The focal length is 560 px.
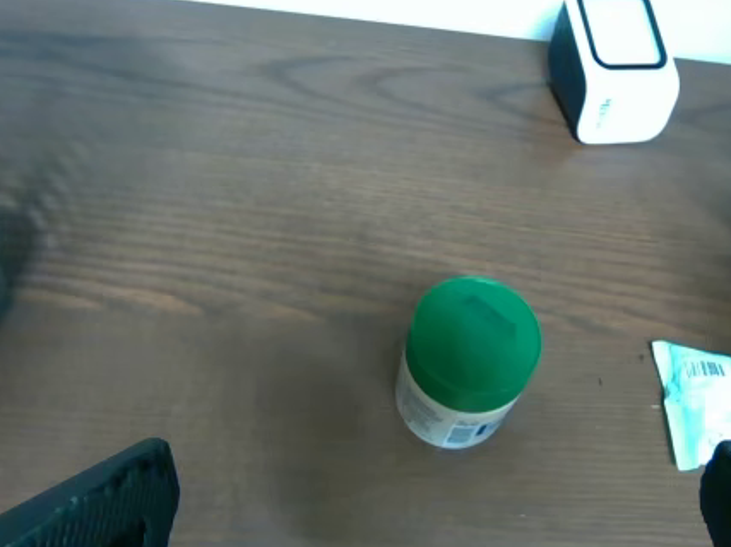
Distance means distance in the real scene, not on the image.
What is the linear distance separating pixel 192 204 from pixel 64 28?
0.247 m

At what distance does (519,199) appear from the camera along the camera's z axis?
17.11 inches

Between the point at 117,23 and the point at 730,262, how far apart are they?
57.2 centimetres

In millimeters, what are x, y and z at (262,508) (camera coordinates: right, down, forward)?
(-53, 123, 298)

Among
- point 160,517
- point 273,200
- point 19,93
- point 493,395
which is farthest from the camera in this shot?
point 19,93

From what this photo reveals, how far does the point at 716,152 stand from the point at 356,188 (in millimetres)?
339

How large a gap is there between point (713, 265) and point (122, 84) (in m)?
0.502

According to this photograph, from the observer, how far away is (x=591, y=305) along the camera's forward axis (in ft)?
1.245

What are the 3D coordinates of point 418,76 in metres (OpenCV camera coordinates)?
(0.051, -0.184, 0.517)

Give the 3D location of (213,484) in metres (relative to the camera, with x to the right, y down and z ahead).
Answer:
(-0.079, 0.112, 0.305)

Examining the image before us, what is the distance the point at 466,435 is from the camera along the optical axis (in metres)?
0.295

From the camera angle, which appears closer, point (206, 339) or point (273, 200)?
point (206, 339)

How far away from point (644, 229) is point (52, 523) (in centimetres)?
44.2

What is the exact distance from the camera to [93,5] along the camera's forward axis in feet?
1.801

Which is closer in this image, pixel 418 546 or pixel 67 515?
pixel 67 515

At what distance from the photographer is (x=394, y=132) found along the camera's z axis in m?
0.472

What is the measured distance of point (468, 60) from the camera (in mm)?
536

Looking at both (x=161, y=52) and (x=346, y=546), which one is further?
(x=161, y=52)

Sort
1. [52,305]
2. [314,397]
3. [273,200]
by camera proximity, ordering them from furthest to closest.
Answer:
[273,200]
[52,305]
[314,397]

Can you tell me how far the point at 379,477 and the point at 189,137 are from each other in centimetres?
30.2

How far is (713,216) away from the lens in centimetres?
43.5

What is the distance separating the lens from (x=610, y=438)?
0.323 m

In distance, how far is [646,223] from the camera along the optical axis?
426mm
